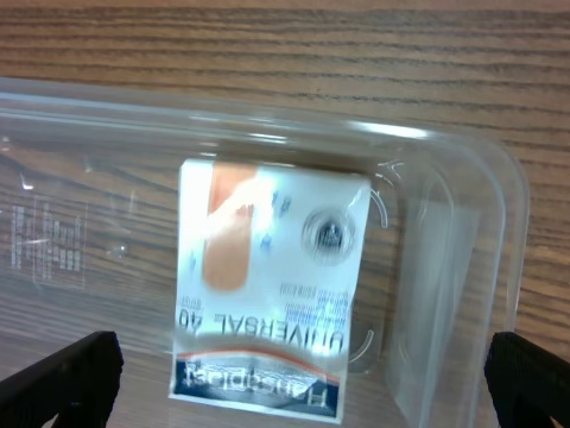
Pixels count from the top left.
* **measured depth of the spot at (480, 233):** 19.4cm.
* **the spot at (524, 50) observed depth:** 18.4cm.
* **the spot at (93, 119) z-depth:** 20.9cm.
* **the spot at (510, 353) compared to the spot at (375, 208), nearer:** The spot at (510, 353).
